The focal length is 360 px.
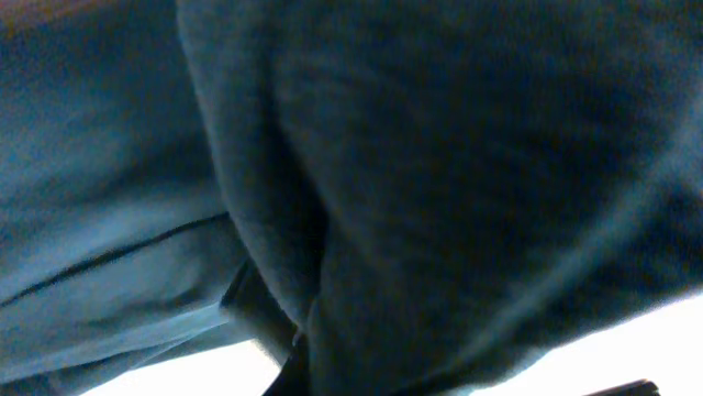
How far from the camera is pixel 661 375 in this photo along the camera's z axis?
0.27m

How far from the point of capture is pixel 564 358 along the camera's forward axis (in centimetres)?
25.0

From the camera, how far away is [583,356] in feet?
0.82

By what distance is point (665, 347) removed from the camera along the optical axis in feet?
0.83

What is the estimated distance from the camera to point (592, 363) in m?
0.26

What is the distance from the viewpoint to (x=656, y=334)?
0.799ft

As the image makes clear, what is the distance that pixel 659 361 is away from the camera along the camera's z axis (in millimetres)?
261
